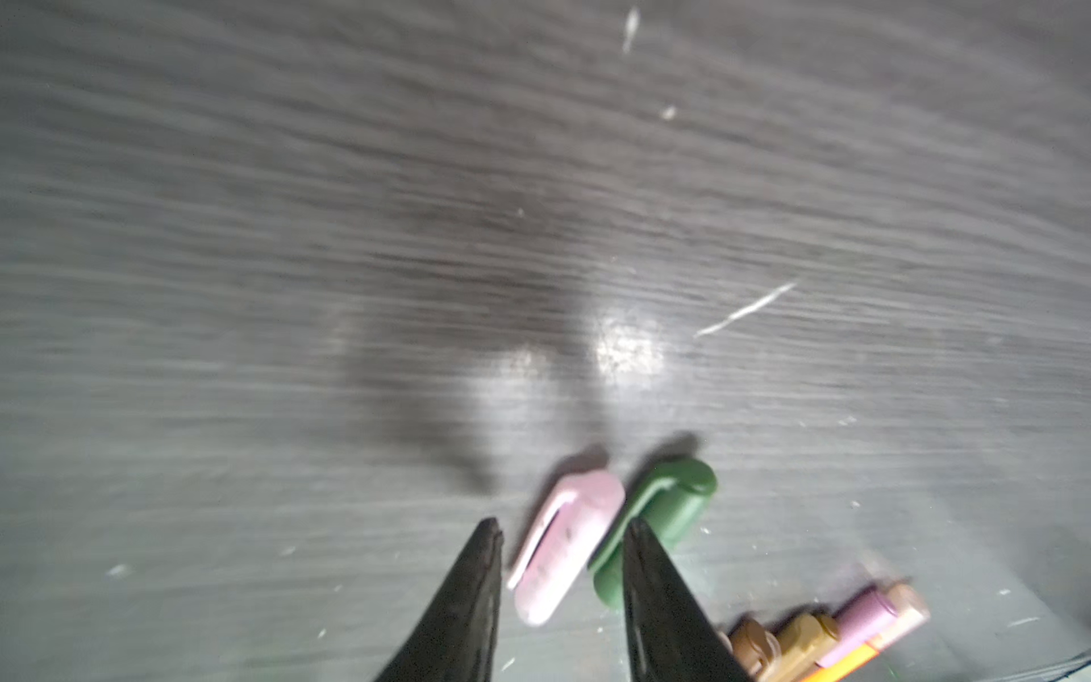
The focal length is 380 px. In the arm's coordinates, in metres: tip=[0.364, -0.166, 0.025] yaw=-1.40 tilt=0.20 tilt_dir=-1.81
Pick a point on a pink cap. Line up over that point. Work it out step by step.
Pink cap: pixel (581, 507)
Where the gripper would land: (549, 511)
Error right in the picture ≈ 0.007 m
Error up in the picture ≈ 0.005 m
Picture right, in the arm's axes = (cos(yaw), sin(yaw)) = (cos(-1.40), sin(-1.40)) = (0.170, -0.985)
Picture up, in the arm's axes = (-sin(yaw), cos(yaw)) = (0.985, 0.170)
Move = error right × picture right + error up × picture up = 0.007 × (0.170, -0.985) + 0.005 × (0.985, 0.170) = (0.006, -0.006) m
New position = tip + move = (0.364, -0.166) + (0.006, -0.006) = (0.370, -0.172) m
Distance to move = √(0.006² + (-0.006)²) = 0.008 m
Lined up to begin with (within 0.02 m)? 0.008 < 0.02, so yes
